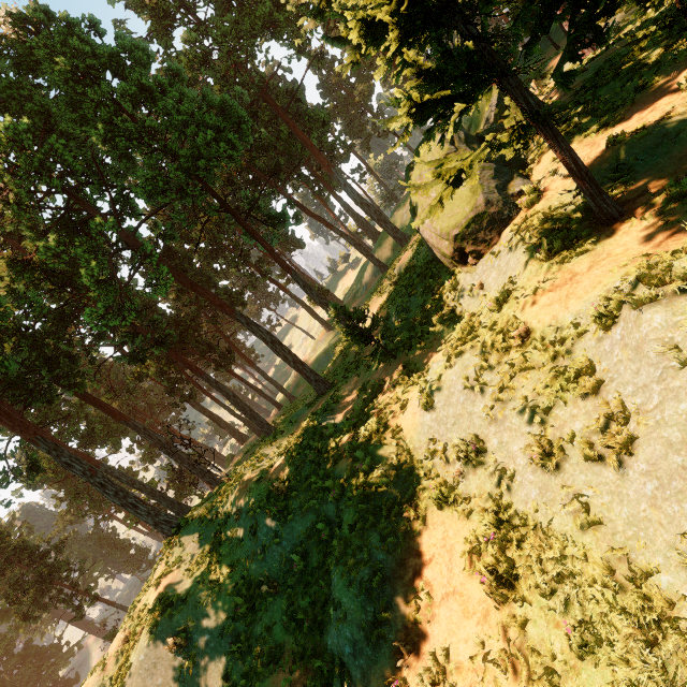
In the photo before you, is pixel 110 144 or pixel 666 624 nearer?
pixel 666 624

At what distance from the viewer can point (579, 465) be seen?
524 centimetres

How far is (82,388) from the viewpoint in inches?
1135

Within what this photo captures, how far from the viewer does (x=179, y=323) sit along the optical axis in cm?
3650

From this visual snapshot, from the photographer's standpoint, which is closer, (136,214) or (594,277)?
(594,277)

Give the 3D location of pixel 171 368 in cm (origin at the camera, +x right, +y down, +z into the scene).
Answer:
(-1773, 260, 3534)

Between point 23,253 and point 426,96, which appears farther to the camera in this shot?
point 23,253

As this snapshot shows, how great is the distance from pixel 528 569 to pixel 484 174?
10542 mm

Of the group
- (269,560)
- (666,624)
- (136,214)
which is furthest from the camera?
(136,214)

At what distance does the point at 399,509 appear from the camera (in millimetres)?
8578

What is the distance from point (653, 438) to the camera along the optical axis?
4.25 meters

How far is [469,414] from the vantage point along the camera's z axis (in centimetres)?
787

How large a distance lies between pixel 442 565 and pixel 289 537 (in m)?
6.90

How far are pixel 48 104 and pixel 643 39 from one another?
24.3 m

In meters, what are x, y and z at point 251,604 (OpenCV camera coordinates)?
(-3.14, 8.95, 11.76)

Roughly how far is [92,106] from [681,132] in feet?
73.0

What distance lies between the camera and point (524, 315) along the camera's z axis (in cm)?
729

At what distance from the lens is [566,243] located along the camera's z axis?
25.3ft

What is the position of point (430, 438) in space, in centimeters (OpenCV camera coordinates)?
(226, 246, 889)

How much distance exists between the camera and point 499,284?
32.0 ft

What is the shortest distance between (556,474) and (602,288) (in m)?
3.17

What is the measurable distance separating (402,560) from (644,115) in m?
12.1

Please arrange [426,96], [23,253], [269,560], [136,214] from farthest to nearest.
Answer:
[23,253] → [136,214] → [269,560] → [426,96]
